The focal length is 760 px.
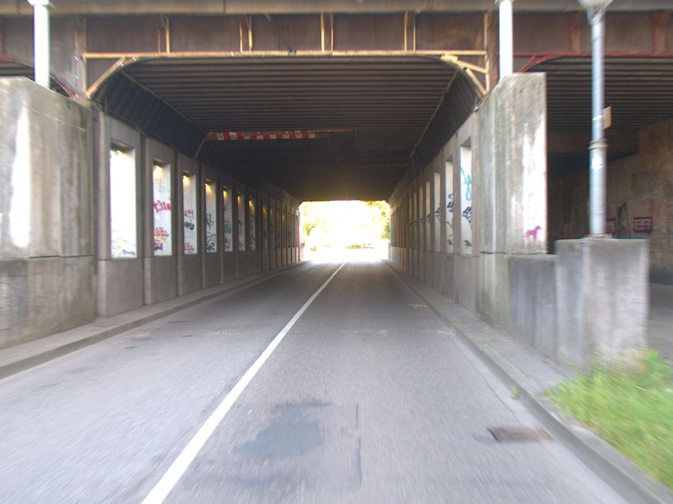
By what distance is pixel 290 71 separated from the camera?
15762mm

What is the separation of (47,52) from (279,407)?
27.8 feet

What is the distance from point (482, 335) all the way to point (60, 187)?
7246 mm

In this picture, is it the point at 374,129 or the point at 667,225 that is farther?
the point at 374,129

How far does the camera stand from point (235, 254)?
1196 inches

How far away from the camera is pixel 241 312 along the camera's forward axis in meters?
17.1

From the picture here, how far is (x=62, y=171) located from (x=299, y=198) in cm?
4230

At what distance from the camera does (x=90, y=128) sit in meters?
14.2

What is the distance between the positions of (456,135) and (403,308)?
410cm

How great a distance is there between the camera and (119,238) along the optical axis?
56.1ft

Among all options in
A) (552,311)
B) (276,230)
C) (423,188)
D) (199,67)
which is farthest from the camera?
(276,230)

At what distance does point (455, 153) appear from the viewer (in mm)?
17981

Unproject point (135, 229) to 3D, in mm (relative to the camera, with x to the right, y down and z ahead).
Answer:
(-4442, -478, 17065)

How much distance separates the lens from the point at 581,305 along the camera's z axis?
7664 millimetres

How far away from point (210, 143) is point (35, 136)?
12259mm

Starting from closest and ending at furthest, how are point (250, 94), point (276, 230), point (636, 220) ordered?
point (250, 94)
point (636, 220)
point (276, 230)

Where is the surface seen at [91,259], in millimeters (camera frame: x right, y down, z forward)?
(-4483, 132, 14095)

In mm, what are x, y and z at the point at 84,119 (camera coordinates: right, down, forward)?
(-4545, -2285, 13913)

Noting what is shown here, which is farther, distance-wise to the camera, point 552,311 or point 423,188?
point 423,188

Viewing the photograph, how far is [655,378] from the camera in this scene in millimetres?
7023

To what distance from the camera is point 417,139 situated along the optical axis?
25695 millimetres

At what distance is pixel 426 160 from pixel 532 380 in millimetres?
19811

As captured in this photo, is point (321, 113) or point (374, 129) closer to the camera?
point (321, 113)
